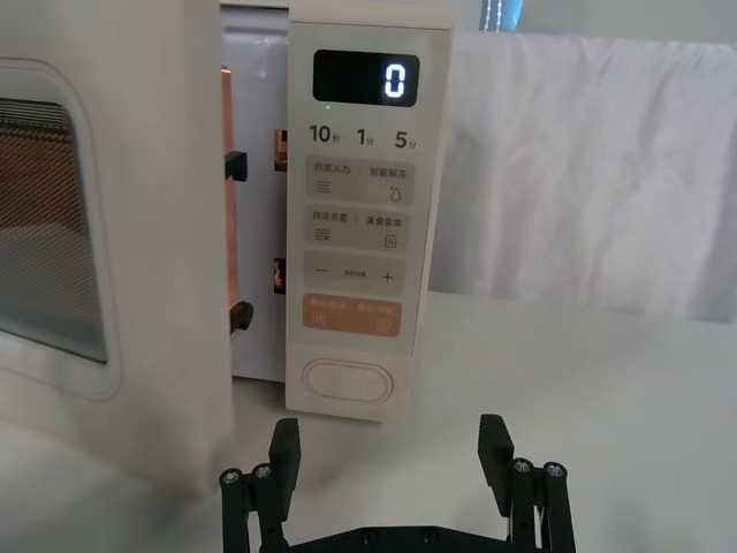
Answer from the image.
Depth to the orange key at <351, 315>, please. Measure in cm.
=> 26.9
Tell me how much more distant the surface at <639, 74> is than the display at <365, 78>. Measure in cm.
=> 29.5
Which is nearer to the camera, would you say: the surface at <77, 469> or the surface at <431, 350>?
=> surface at <77, 469>
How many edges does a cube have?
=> A cube has 12 edges.
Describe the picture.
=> A black two-fingered gripper faces a pale microwave with its door open, standing on a white surface with a white cloth behind it.
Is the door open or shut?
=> Open
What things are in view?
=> Microwave, gripper fingers, white cloth, white surface
